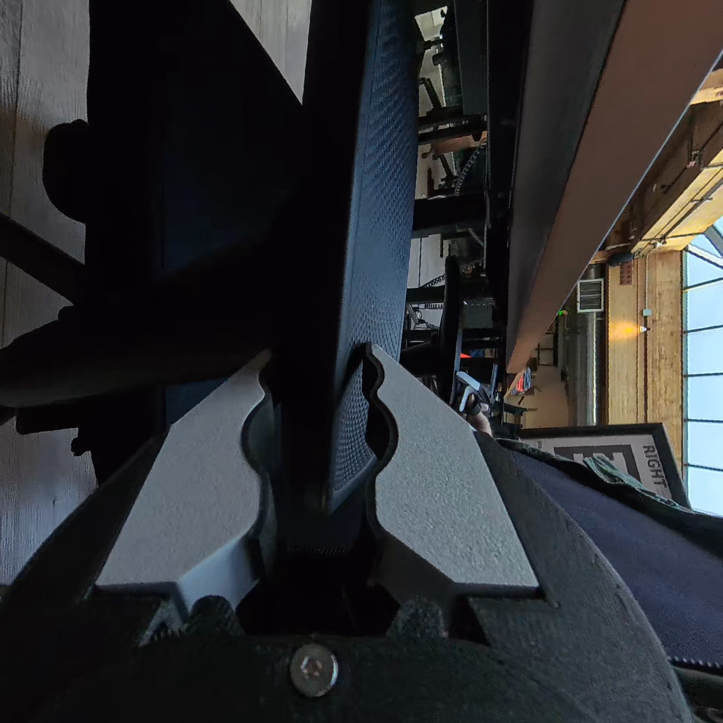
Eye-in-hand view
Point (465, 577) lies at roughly 6.4 cm from the camera.
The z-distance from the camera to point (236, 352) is 14.8 cm.
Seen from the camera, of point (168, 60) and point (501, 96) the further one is point (501, 96).
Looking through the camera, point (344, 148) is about 10.3 cm away.
